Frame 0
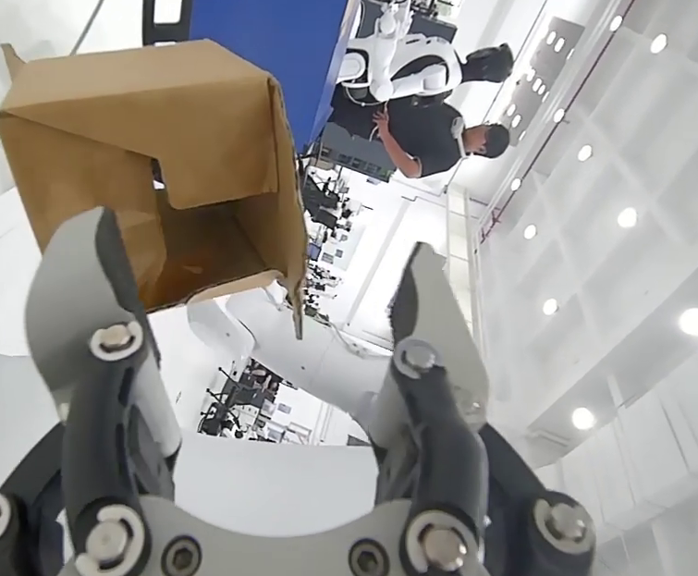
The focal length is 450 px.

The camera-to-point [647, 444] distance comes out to 4.97 m.
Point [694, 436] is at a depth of 4.52 m.
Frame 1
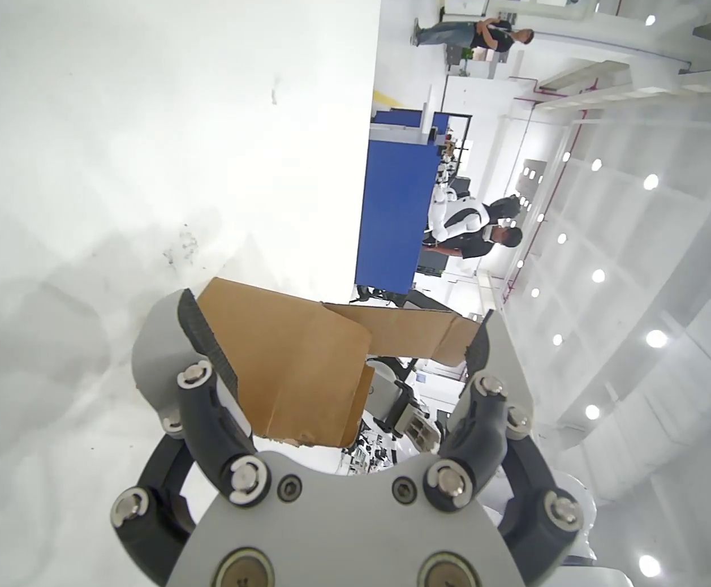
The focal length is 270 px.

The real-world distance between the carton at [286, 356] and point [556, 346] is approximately 7.01 m.
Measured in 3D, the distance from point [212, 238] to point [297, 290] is 0.15 m.
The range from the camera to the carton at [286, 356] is 0.16 m.
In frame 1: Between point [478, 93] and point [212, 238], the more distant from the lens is point [478, 93].
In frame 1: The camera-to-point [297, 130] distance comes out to 0.24 m.
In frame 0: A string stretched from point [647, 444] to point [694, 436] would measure 0.52 m.
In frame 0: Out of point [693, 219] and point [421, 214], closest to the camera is point [693, 219].
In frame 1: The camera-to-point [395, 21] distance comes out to 2.75 m.
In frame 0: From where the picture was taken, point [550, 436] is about 6.45 m away.
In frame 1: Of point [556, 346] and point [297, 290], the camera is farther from point [556, 346].
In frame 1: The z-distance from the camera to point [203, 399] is 0.07 m.
